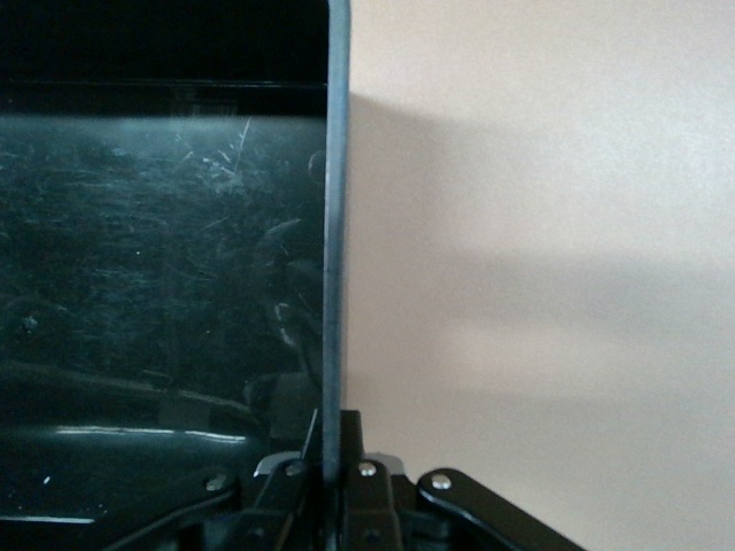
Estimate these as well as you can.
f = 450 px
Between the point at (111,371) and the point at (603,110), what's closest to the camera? point at (603,110)
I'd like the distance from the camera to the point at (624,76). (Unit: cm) 17.7
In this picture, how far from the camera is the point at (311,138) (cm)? 18.2
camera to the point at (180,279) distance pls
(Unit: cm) 19.7
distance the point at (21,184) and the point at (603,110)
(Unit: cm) 24.7
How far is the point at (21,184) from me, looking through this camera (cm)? 19.0
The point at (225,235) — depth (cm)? 19.2
